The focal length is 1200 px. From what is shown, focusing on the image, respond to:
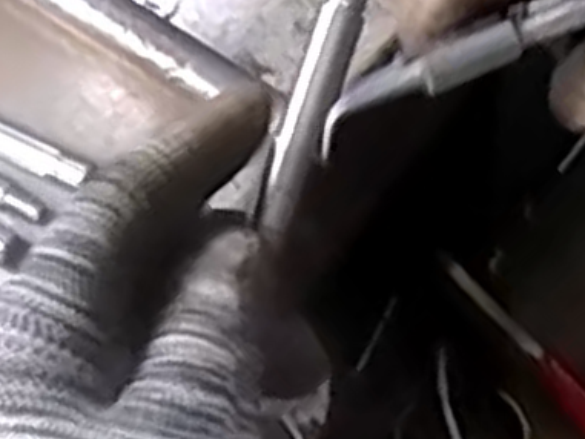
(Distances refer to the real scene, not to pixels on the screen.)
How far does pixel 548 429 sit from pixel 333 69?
55.7cm

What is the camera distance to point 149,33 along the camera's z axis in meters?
0.404

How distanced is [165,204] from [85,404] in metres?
0.050

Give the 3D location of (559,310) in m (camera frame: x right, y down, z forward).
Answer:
(0.185, 0.063, 0.825)

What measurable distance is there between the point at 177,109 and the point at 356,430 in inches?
16.71

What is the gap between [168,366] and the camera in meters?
0.252

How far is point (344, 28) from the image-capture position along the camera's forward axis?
0.284m

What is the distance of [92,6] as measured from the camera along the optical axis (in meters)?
0.408

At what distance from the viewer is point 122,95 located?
1.355ft

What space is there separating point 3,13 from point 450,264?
0.428 meters

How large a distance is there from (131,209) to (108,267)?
15mm

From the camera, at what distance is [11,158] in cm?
40.0

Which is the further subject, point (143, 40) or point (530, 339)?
point (530, 339)

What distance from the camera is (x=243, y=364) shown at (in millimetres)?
259

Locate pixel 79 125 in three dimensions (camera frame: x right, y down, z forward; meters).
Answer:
(-0.072, -0.032, 0.410)

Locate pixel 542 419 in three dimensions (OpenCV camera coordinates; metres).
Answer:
(0.166, 0.133, 0.792)

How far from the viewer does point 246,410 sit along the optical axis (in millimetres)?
252

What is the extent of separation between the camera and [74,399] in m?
0.245

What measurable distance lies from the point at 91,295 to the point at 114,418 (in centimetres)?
2.8

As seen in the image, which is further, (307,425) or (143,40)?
(307,425)
